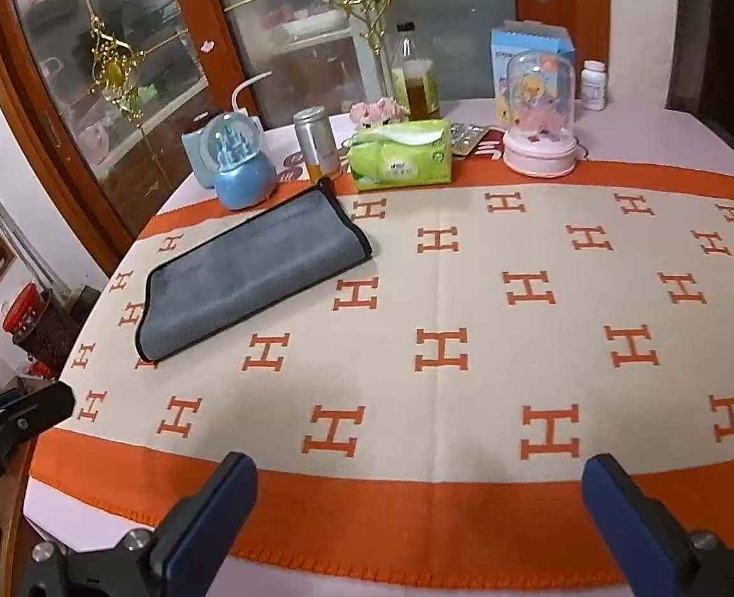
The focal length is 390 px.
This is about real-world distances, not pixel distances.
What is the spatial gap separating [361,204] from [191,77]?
2.463ft

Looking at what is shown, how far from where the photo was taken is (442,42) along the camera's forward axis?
27.47 inches

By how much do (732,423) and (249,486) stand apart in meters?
0.359

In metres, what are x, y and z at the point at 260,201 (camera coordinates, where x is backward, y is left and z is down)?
(-0.594, 0.171, -0.155)

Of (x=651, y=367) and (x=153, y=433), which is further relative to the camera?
(x=153, y=433)

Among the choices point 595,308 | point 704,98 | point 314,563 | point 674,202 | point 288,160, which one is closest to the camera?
point 314,563

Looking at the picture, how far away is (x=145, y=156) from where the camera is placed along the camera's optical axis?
103.3 centimetres

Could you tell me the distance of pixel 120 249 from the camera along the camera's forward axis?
49.99 inches

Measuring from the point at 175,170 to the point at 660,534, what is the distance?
126.2 centimetres

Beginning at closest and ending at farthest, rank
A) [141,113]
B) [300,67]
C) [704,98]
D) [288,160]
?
[288,160] → [300,67] → [141,113] → [704,98]

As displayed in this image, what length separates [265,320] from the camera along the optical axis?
0.415 metres

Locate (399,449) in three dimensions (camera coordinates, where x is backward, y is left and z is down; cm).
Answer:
(-28.4, -2.4, 11.5)

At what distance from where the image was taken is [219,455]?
12.48 inches

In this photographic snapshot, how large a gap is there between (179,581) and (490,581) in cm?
22.1

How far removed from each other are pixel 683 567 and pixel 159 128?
127.2 centimetres

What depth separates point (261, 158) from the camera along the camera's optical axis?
57.3 centimetres

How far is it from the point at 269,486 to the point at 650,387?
33.1 cm

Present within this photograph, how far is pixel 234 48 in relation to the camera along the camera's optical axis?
72.4 cm

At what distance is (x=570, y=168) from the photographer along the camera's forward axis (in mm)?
474

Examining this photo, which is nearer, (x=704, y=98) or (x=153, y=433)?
(x=153, y=433)

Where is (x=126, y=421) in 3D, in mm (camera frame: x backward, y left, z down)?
(-372, 283, 129)

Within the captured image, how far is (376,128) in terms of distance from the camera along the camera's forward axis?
0.524 meters

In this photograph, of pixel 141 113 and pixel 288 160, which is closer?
pixel 288 160
